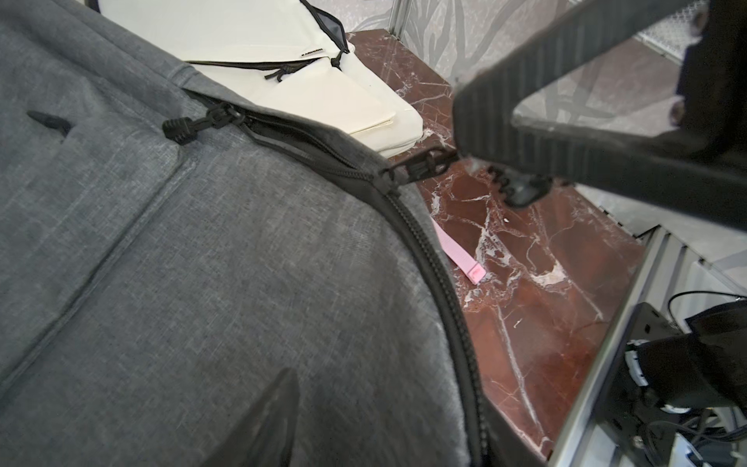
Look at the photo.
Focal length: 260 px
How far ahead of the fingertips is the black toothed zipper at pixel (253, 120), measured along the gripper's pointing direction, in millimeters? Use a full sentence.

The axial distance from the jaws to the black toothed zipper at pixel (253, 120) is 104 mm.

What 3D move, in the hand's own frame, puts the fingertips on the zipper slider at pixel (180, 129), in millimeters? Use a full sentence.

The fingertips will meet the zipper slider at pixel (180, 129) after a gripper-frame move of 112 mm left, 70 mm up and 100 mm forward.

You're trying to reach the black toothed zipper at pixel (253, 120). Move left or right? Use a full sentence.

Aligning the TCP with the black toothed zipper at pixel (253, 120) requires a shift to the left.

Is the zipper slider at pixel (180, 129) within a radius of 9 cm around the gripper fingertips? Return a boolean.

false

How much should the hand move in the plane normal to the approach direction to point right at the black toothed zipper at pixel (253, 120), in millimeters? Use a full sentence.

Aligning the claw with the black toothed zipper at pixel (253, 120) in the gripper frame takes 70 mm left and 73 mm up.

